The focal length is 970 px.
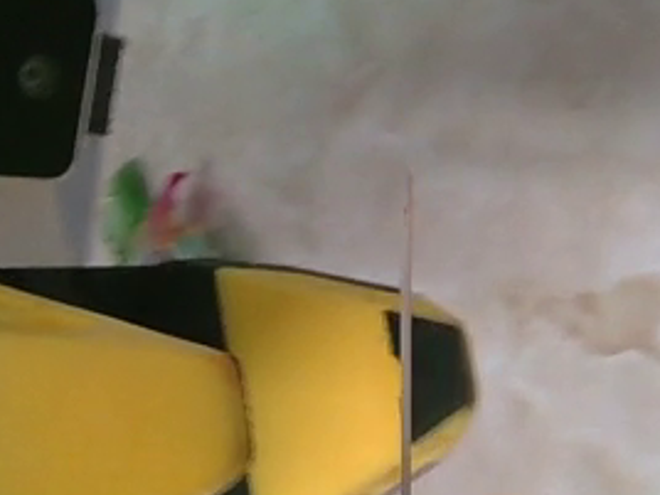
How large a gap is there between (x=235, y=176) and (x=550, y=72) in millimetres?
248

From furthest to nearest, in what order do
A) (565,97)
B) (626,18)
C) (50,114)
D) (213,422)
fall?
1. (565,97)
2. (626,18)
3. (50,114)
4. (213,422)

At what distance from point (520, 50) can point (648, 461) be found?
6.21 inches

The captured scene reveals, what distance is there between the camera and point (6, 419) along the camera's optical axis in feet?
0.387

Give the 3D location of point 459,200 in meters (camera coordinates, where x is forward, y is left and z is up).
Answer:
(0.386, -0.052, 0.019)

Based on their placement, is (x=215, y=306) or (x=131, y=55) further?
(x=131, y=55)

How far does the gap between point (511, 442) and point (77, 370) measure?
259mm

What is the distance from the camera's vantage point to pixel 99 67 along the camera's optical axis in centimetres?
20.5

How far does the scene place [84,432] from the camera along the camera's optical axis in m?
0.119

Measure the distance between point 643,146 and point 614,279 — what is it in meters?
0.045

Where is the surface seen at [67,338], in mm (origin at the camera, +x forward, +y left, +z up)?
(120, 31, -11)

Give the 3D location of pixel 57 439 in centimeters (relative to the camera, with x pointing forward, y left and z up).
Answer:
(11.9, 3.2, -2.3)

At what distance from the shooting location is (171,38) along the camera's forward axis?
0.652m

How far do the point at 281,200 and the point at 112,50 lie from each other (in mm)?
301

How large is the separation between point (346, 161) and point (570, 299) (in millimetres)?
159

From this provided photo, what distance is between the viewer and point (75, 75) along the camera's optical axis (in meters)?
0.202

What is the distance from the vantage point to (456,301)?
1.261 ft

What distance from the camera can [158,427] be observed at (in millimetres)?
120

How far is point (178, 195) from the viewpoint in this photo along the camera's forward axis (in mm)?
609

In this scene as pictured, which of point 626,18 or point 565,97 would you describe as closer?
point 626,18

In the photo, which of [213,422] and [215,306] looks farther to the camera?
[215,306]

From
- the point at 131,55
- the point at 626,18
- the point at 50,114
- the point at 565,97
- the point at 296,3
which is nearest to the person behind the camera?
the point at 50,114

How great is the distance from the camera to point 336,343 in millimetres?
179
